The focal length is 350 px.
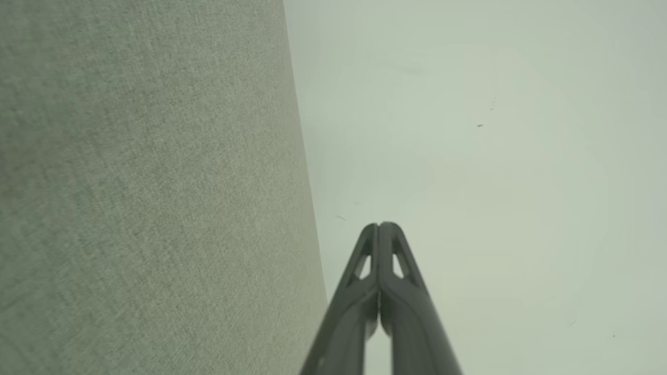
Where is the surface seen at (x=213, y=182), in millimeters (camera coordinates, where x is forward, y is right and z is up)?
(261, -85, 3)

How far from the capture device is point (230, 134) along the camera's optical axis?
0.29 m

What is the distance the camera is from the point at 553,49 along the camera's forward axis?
0.45 metres

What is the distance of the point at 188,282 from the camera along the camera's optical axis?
0.734 feet

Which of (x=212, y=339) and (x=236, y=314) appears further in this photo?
(x=236, y=314)

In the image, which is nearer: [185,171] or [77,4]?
[77,4]

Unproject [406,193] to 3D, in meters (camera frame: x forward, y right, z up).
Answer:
(0.563, 0.121, -0.010)

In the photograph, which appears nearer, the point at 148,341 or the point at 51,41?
the point at 51,41

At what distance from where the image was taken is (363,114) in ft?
1.79

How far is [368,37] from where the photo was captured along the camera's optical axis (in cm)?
52.2

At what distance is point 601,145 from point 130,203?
571 millimetres

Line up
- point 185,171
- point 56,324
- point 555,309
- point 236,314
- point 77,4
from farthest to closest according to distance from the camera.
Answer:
point 555,309 → point 236,314 → point 185,171 → point 77,4 → point 56,324

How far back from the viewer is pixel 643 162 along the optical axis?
455 mm

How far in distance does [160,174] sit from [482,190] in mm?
464

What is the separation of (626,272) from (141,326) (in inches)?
26.84

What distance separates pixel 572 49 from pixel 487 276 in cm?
37.0

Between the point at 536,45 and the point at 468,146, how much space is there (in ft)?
0.52

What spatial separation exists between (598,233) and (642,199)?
0.263 feet

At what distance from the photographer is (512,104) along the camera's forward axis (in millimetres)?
482

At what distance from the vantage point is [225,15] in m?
0.30

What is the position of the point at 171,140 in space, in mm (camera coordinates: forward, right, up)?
(219, -95, 27)

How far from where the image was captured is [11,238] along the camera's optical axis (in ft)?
0.43

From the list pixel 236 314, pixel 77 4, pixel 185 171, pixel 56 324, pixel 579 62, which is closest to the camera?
pixel 56 324
